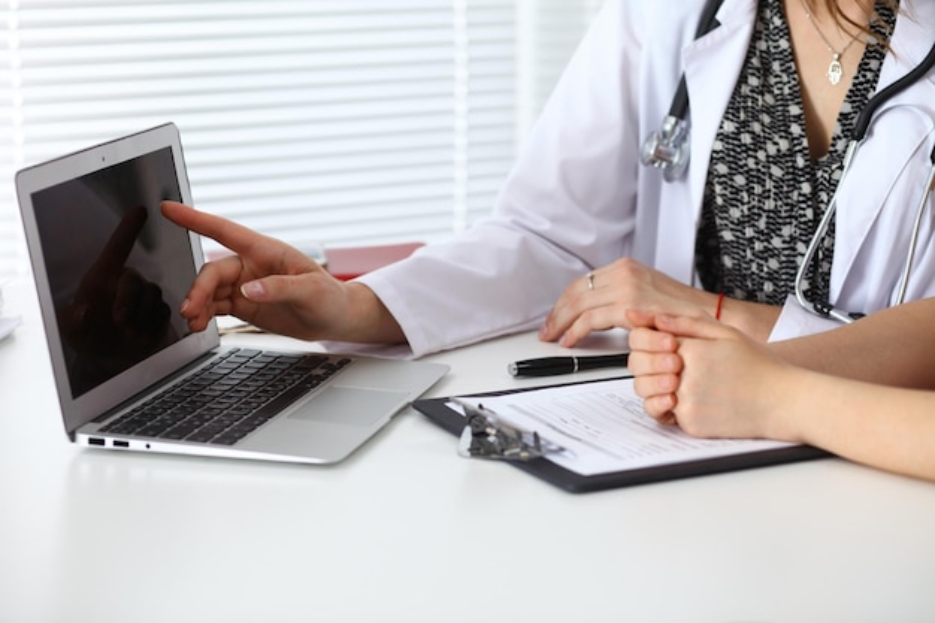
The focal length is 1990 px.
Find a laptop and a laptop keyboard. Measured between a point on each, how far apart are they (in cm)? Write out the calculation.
Laptop: at (154, 345), depth ≈ 150.7 cm
Laptop keyboard: at (227, 396), depth ≈ 149.2 cm
Offset in the image plane ≈ 6.9 cm
Depth offset = 150.7 - 149.2 = 1.5 cm
Total distance = sqrt(offset in the image plane^2 + depth offset^2) = sqrt(6.9^2 + 1.5^2) = 7.1 cm
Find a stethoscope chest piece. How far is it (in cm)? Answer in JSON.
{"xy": [668, 148], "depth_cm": 180.2}
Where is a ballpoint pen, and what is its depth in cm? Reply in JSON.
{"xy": [566, 365], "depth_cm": 160.2}
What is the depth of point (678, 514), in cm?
131.1
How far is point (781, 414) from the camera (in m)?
1.403
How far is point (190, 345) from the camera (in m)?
1.564
